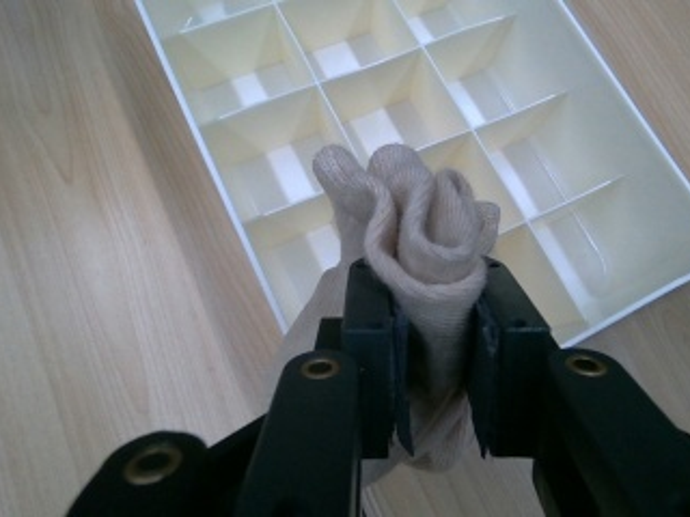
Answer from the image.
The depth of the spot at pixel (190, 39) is 0.260m.
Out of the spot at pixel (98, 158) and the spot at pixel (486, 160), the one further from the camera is the spot at pixel (98, 158).
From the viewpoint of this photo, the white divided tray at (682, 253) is 0.218m away.
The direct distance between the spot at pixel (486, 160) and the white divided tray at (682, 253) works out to 0.107m.
